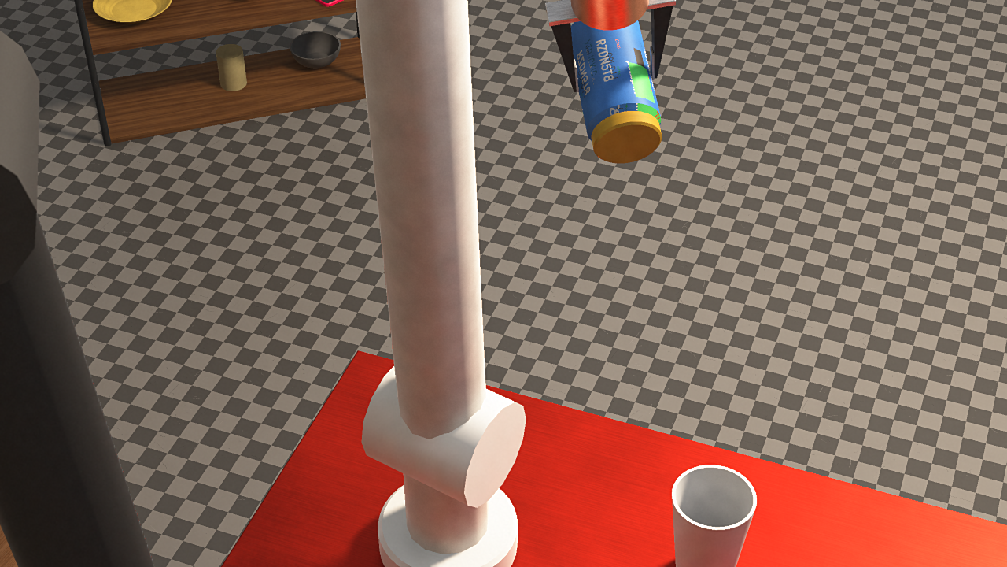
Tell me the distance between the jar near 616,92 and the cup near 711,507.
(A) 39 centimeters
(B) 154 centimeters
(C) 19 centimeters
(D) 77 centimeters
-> A
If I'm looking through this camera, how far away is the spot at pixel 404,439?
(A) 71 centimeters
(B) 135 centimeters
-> B
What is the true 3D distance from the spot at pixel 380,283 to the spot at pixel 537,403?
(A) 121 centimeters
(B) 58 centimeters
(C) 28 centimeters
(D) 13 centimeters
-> A
